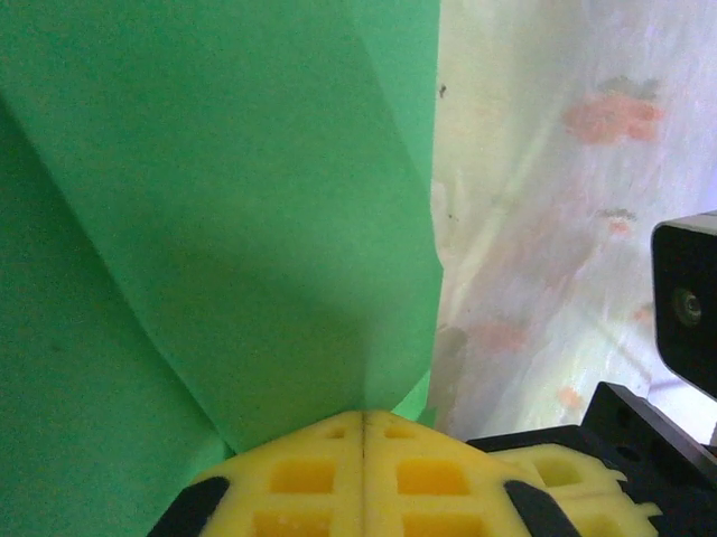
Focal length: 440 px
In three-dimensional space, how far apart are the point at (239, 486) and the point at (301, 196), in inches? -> Roughly 1.7 inches
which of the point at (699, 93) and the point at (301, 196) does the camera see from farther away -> The point at (699, 93)
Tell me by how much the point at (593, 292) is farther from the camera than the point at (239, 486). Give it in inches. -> Roughly 6.1 inches
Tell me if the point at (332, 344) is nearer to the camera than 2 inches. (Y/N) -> N
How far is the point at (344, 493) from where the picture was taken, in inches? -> Roughly 2.4 inches
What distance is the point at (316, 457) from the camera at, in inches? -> Roughly 2.8 inches
